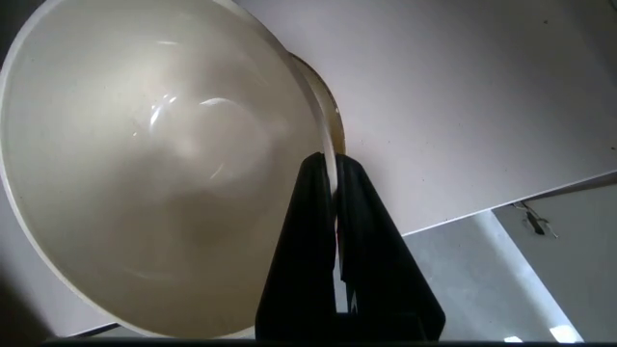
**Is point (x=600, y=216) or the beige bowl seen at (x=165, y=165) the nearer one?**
The beige bowl seen at (x=165, y=165)

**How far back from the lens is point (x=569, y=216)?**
10.5 inches

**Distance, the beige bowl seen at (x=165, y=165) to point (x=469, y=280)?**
20.8 inches

